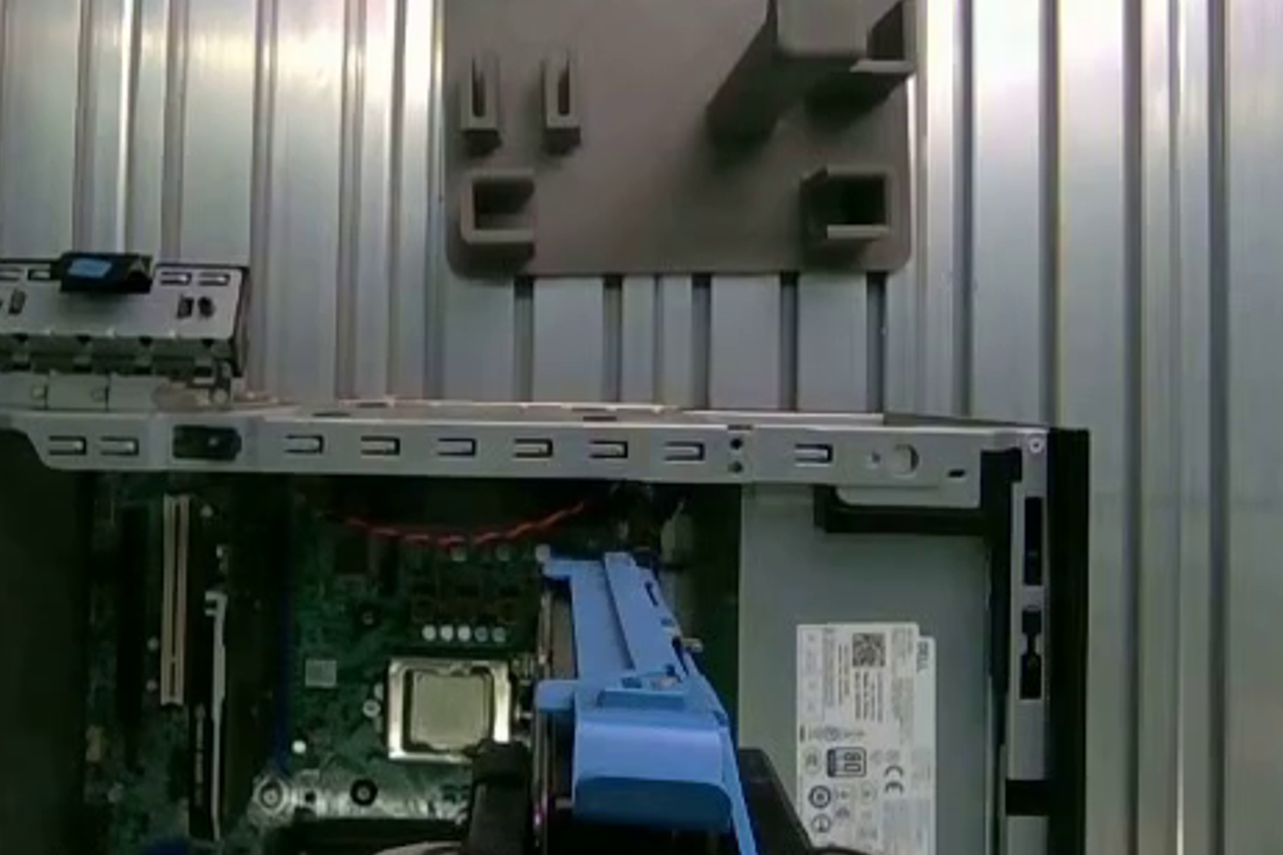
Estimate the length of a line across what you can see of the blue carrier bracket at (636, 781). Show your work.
Real span ≈ 1.9 cm
Opposite edges: (568, 789), (737, 770)
Apparent span = √((737 − 568)² + (789 − 770)²) = 170 px
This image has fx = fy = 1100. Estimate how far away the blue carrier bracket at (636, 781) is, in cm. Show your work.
Depth = focal length × real span / apparent span = 1100 × 1.9 / 170 = 12.3 cm
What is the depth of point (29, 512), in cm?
38.5
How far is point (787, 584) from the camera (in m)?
0.334
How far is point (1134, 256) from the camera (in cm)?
50.3
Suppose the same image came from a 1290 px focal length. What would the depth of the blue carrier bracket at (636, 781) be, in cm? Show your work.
Depth = focal length × real span / apparent span = 1290 × 1.9 / 170 = 14.4 cm
